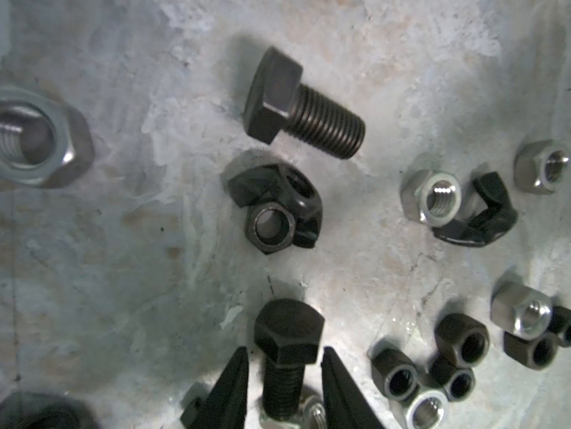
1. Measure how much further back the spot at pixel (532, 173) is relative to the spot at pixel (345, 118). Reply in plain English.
Depth-wise, the spot at pixel (532, 173) exceeds the spot at pixel (345, 118) by 1.2in.
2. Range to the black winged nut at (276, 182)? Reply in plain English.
The photo places the black winged nut at (276, 182) at a depth of 3.2in.
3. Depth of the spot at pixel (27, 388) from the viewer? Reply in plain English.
From where the picture was taken, the spot at pixel (27, 388) is about 3.3in away.
